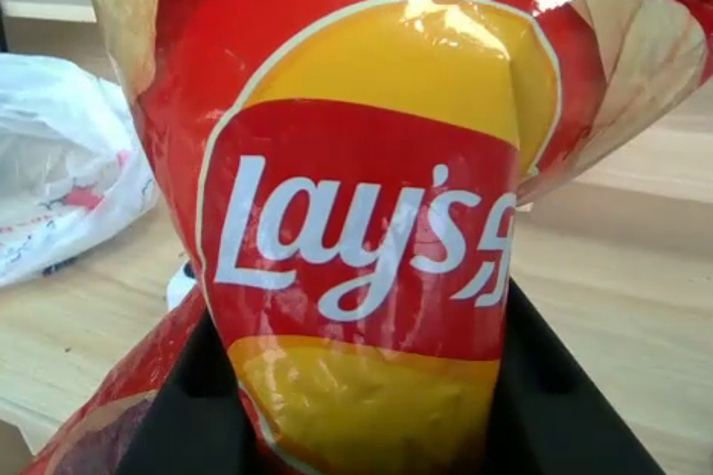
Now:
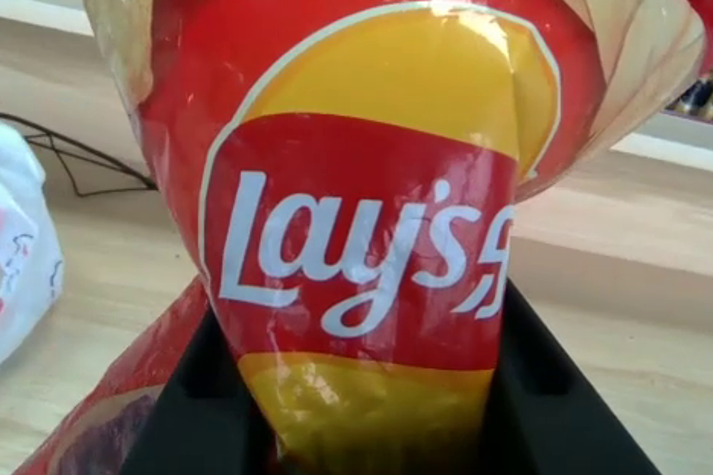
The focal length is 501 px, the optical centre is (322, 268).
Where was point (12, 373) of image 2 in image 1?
[115, 251]
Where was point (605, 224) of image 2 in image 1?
[712, 160]
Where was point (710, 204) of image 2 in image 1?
out of view
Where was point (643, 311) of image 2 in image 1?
out of view
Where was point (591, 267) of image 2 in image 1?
[692, 209]
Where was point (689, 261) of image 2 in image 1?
out of view
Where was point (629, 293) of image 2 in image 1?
out of view
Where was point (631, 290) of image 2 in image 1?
out of view
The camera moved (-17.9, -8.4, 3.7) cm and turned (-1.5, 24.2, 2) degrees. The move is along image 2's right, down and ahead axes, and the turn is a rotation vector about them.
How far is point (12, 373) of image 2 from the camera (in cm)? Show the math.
Same point in image 1: (115, 251)
Lens distortion: small
Corrected for the turn = (115, 251) rotated by (1.5, -24.2, -2) degrees = (-210, 244)
Shift in x = -210 - 12 = -222 px
Pixels from centre = -210 - 322 = -532 px
Depth = (focal length * move right - pixels from centre * move ahead) / shift = (501 * (-17.9) - (-532) * 3.7) / (-222) = (-8967.9 - (-1968.4)) / (-222) = -6999.5 / (-222) = 31.5 cm
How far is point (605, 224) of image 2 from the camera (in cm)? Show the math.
Same point in image 1: (712, 160)
Lens distortion: small
Corrected for the turn = (712, 160) rotated by (1.5, -24.2, -2) degrees = (442, 160)
Shift in x = 442 - 605 = -163 px
Pixels from centre = 442 - 322 = 120 px
Depth = (focal length * move right - pixels from centre * move ahead) / shift = (501 * (-17.9) - 120 * 3.7) / (-163) = (-8967.9 - 444) / (-163) = -9411.9 / (-163) = 57.7 cm
